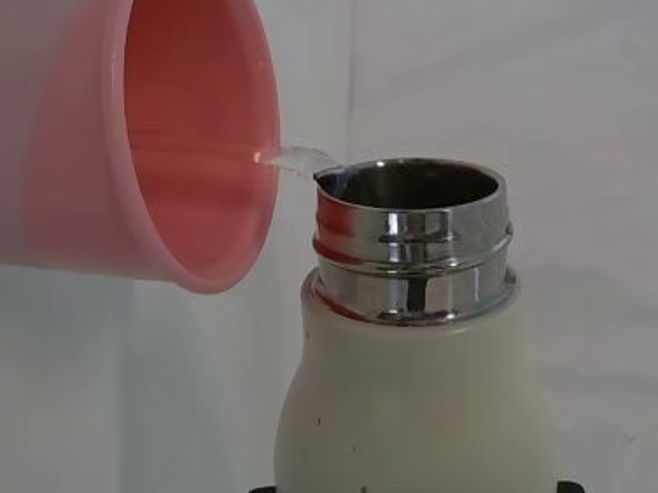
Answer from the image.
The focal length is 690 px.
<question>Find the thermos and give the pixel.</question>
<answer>[412, 469]</answer>
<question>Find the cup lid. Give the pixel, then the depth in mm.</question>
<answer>[413, 240], 122 millimetres</answer>
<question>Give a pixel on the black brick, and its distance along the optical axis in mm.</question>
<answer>I don't see a black brick.</answer>
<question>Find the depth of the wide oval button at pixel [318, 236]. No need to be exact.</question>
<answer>The camera can't see the wide oval button from here.</answer>
